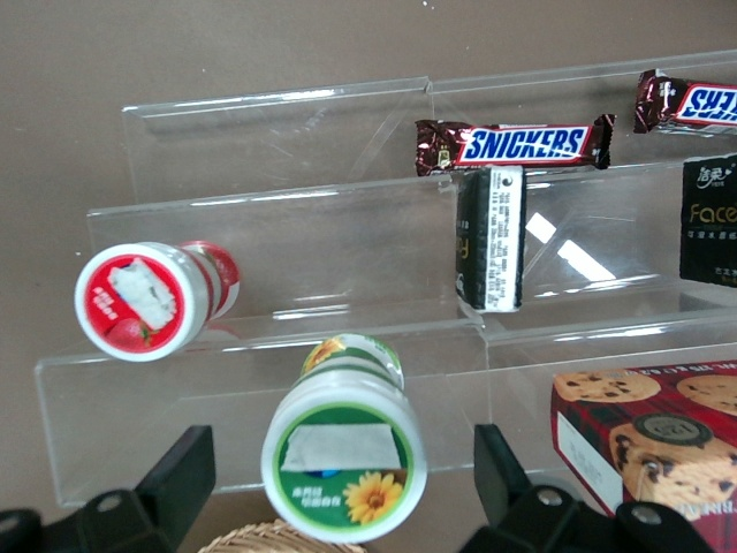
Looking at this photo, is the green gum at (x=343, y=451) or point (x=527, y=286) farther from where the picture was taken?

point (x=527, y=286)

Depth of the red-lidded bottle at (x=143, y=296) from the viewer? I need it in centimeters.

about 19.9 cm

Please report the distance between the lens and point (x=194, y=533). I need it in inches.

about 15.4 in

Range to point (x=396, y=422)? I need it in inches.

about 5.6 in

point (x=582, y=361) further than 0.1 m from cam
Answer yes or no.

yes

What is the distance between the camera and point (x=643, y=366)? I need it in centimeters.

about 22.3 cm

